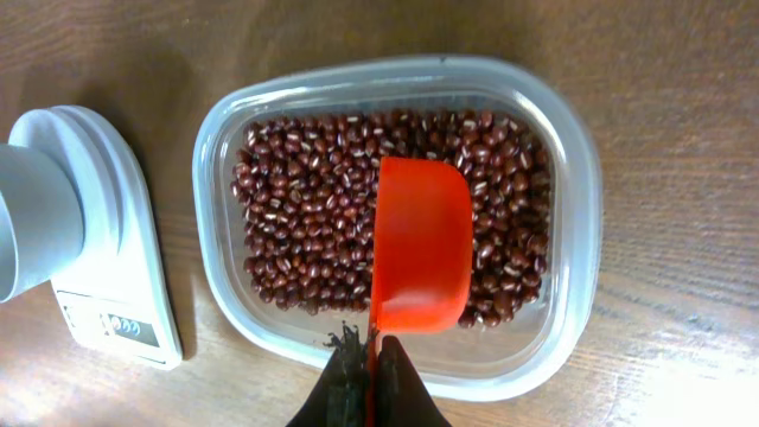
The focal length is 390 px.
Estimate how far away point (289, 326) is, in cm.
18.1
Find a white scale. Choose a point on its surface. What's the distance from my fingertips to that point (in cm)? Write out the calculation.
Where the fingertips would meet: at (375, 354), depth ≈ 9.5 cm
White scale: at (109, 290), depth ≈ 32.2 cm
Ahead = object depth - fingertip depth = 32.2 - 9.5 = 22.7 cm
Right of the fingertips ≈ -22.5 cm
Down from the fingertips ≈ 3.0 cm
Total distance = √(ahead² + right² + down²) = √(22.7² + (-22.5)² + 3.0²) = 32.1 cm
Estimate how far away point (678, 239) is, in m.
0.159
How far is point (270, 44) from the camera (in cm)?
23.3
